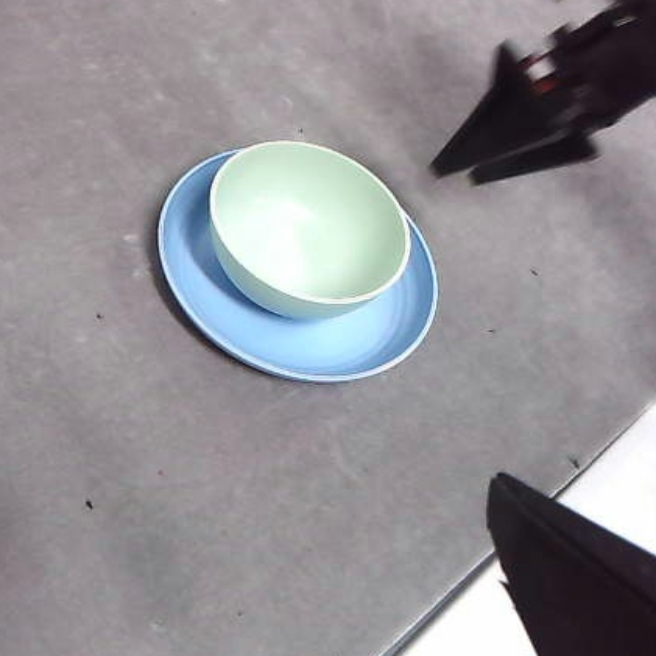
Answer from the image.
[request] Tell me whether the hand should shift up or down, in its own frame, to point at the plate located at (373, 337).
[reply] down
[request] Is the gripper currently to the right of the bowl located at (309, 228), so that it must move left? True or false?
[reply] false
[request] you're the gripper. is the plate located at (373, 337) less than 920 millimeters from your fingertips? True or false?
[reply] true
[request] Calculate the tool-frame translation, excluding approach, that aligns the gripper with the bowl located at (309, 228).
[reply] 58 millimeters right and 43 millimeters down
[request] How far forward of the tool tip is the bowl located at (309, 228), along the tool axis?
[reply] 412 millimeters
